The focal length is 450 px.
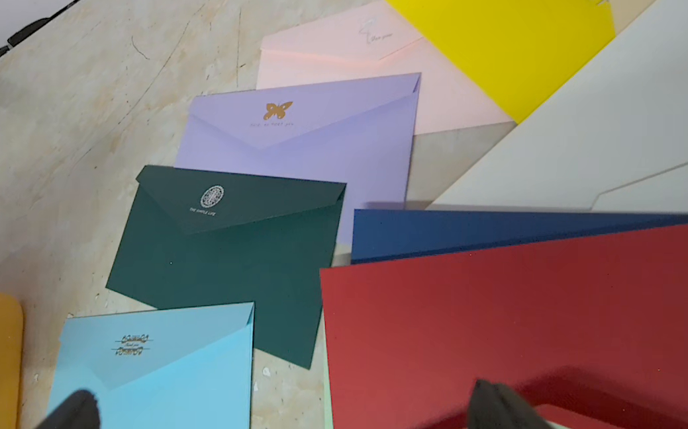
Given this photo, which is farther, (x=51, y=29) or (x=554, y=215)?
(x=51, y=29)

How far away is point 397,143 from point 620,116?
118 mm

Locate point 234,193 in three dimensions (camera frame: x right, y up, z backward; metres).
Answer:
(-0.087, 0.017, -0.341)

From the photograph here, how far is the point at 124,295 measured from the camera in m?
0.377

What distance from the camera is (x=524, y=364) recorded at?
0.225 metres

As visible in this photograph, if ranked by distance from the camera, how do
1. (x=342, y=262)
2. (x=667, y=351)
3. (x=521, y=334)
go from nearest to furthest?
1. (x=667, y=351)
2. (x=521, y=334)
3. (x=342, y=262)

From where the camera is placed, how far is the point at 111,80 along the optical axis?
49.1 cm

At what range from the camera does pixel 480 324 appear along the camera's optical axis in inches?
9.30

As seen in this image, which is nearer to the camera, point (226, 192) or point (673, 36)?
point (673, 36)

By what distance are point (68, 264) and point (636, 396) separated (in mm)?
454

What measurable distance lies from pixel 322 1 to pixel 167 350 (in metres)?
0.293

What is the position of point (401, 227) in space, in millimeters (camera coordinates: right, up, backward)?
(32, -5, -270)

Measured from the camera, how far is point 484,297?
0.779 ft

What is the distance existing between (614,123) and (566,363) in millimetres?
114

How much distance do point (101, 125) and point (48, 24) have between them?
0.315 m

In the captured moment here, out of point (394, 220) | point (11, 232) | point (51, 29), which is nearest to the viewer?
point (394, 220)

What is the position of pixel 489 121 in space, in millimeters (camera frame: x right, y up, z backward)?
(84, 53, -274)

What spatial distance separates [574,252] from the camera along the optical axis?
224mm

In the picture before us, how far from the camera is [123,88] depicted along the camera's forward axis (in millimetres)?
474

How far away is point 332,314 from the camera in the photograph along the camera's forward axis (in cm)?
27.1

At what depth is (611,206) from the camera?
0.235 metres

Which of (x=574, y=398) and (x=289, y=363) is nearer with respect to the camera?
(x=574, y=398)

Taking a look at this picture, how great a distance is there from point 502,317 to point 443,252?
4.2 cm
